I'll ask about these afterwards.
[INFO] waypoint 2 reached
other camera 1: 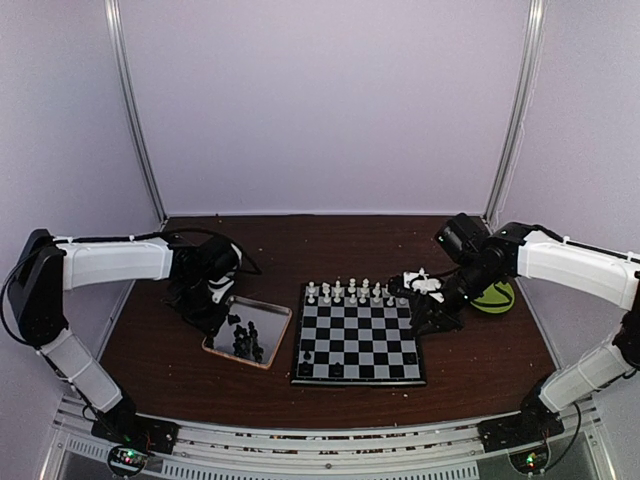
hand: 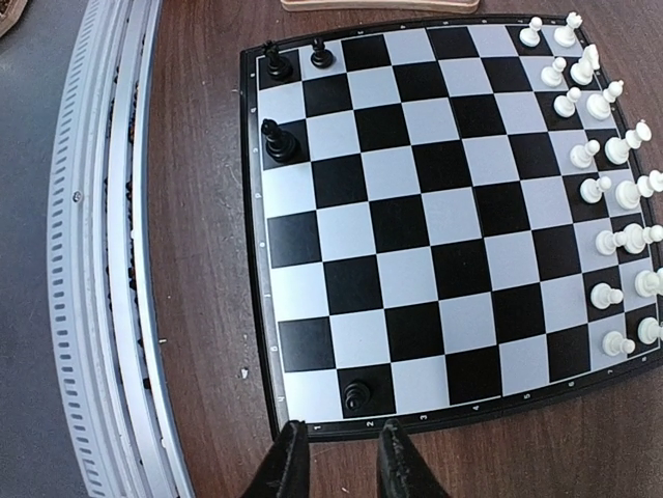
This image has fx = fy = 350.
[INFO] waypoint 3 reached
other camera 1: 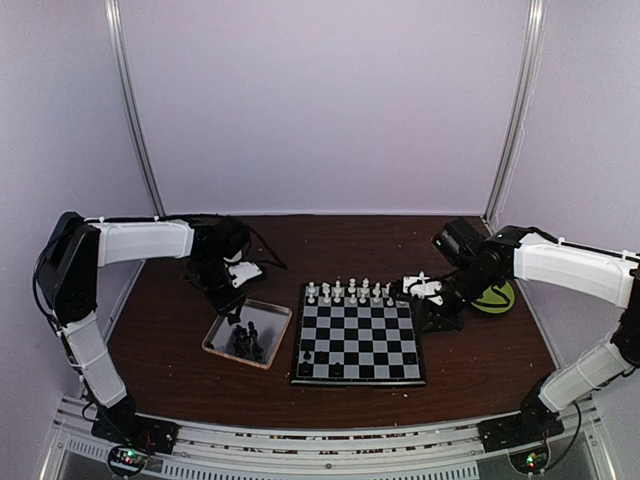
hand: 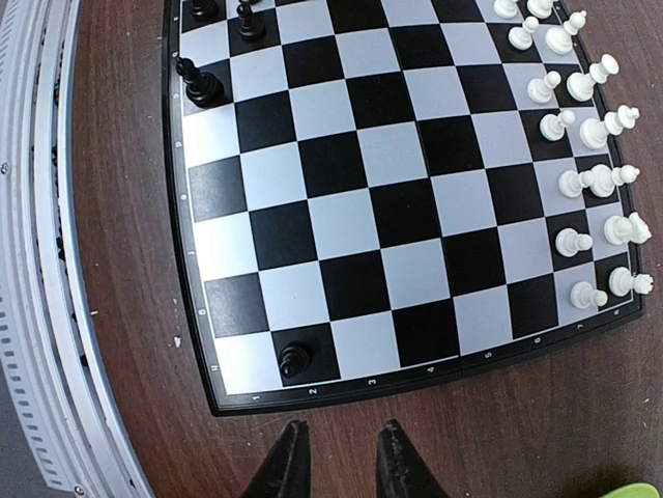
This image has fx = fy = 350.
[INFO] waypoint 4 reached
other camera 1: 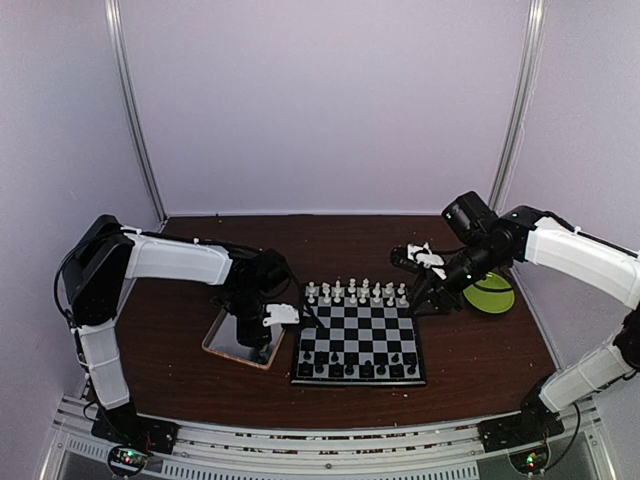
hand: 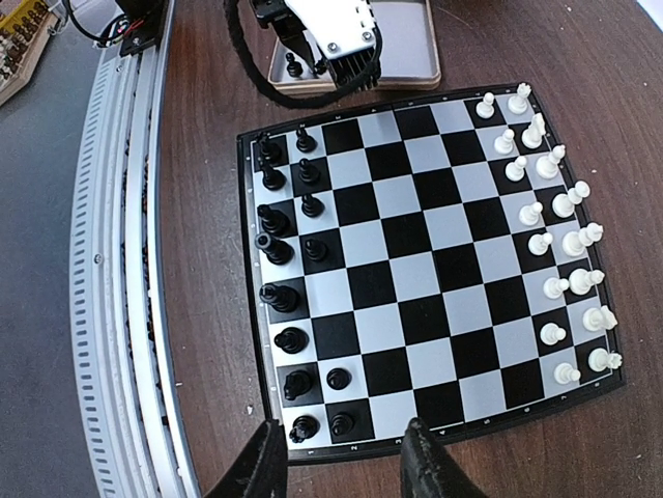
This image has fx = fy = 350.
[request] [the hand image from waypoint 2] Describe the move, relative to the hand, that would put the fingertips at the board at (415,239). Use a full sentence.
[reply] Relative to the gripper's fingertips, the board at (415,239) is positioned 4.3 centimetres right, 1.1 centimetres up and 12.2 centimetres forward.
